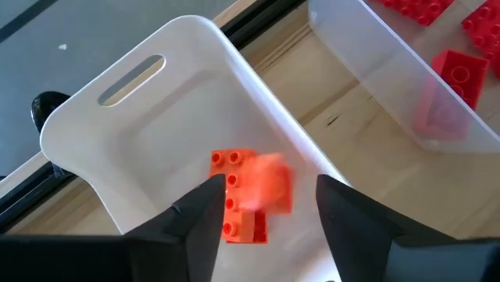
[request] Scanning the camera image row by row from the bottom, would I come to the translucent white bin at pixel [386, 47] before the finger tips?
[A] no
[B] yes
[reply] A
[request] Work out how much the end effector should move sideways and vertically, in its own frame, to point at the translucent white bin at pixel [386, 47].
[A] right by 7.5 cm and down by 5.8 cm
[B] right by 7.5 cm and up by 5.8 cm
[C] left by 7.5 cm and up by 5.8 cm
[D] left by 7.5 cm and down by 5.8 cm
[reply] B
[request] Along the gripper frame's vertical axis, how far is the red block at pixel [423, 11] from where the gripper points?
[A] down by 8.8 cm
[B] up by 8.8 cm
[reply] B
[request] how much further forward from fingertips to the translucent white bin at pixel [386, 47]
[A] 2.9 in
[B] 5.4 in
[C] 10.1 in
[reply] A
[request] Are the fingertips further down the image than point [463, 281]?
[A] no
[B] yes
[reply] A
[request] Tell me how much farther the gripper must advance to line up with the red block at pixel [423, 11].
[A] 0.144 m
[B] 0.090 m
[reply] A
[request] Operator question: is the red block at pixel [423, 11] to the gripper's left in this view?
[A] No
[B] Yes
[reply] A
